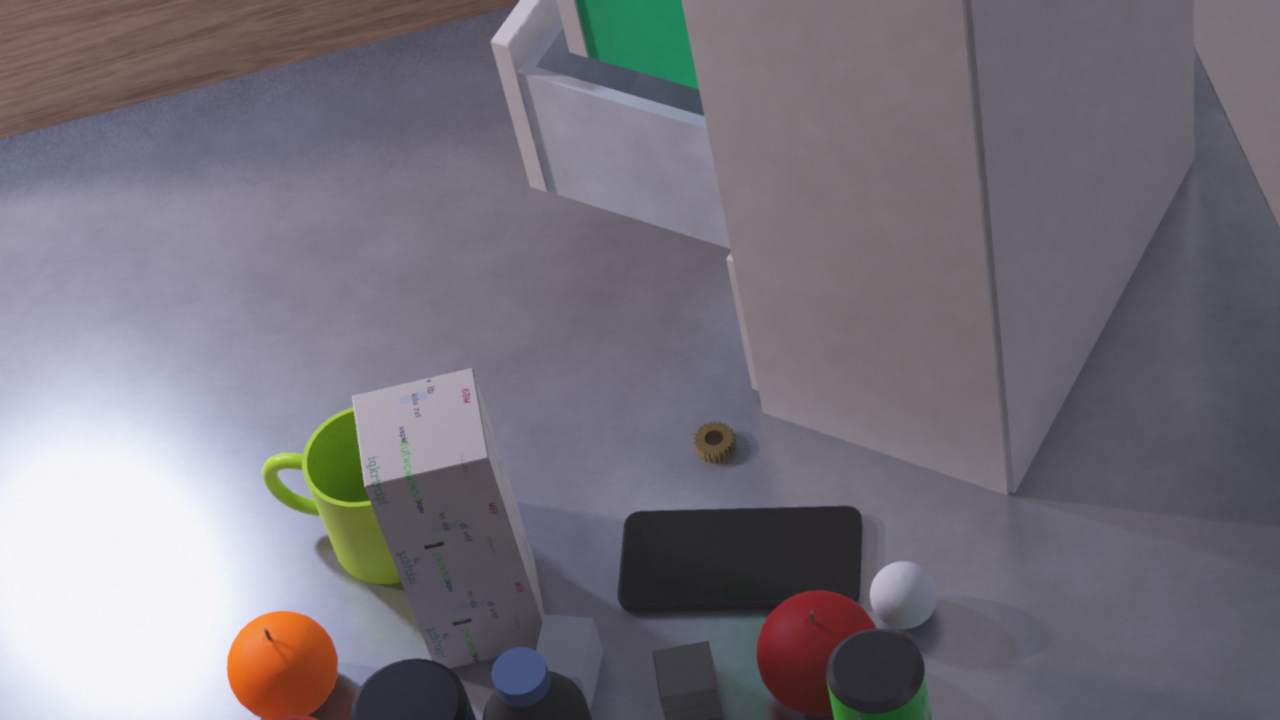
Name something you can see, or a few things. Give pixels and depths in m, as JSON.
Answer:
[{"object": "phone", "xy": [737, 557], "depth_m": 1.782}, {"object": "block", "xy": [572, 650], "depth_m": 1.724}]

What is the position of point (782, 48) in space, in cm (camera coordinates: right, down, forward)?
(7.6, -16.6, 155.7)

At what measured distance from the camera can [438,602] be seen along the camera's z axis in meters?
1.719

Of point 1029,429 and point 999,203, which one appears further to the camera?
point 1029,429

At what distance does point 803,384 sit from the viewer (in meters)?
1.807

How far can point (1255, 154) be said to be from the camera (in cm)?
306.3

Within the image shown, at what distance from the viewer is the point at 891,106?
155.0 cm

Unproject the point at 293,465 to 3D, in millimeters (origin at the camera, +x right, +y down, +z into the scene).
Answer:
(-213, 65, 1796)

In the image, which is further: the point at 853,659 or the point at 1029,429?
the point at 1029,429

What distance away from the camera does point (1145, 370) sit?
1.832 meters

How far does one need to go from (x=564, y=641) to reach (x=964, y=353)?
0.290m

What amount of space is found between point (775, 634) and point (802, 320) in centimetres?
19.6

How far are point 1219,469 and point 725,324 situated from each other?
335 millimetres

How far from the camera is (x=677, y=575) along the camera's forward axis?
1.781m

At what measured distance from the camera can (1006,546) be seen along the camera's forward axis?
1.767 m

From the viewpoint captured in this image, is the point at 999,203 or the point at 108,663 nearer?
the point at 999,203

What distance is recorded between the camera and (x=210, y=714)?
1780 millimetres

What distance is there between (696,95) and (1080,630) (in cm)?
40.9
